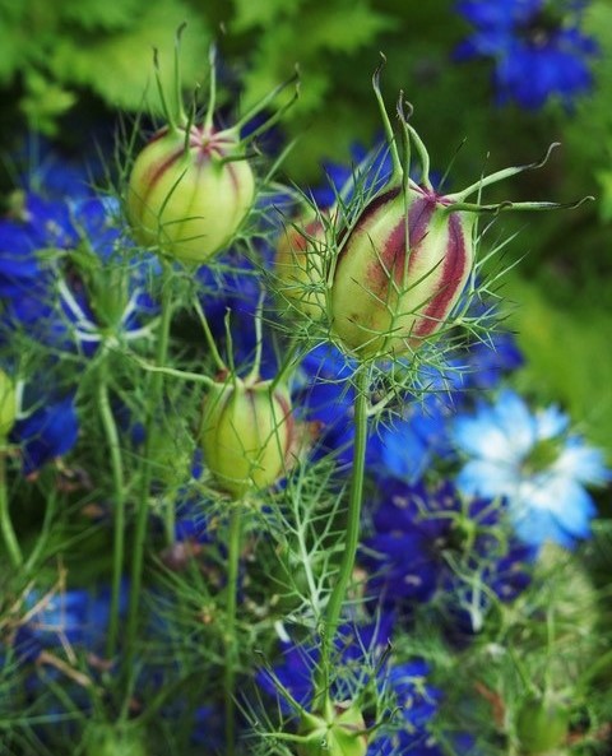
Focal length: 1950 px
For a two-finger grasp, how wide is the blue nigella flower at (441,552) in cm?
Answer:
3.6
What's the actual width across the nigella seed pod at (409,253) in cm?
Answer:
2.0
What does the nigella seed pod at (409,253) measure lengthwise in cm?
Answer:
4.5
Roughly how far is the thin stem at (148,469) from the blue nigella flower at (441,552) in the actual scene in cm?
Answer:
8.5
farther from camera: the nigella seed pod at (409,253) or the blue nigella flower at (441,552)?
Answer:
blue nigella flower
